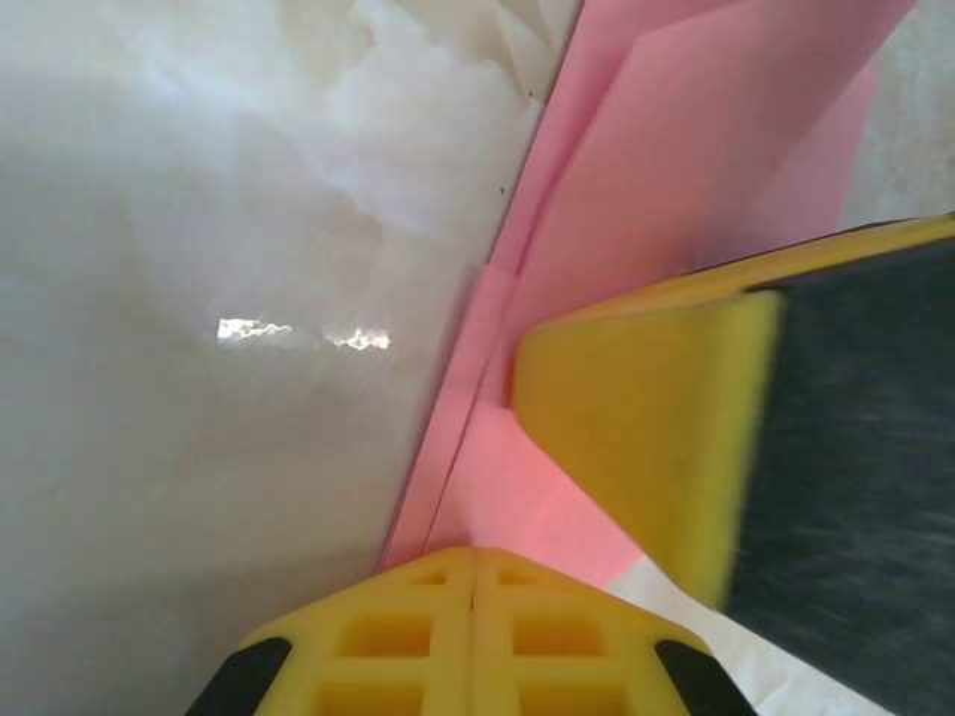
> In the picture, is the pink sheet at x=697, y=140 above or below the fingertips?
above
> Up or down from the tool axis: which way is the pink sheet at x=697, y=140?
up
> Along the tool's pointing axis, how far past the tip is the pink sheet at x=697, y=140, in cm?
6
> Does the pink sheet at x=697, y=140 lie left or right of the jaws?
right
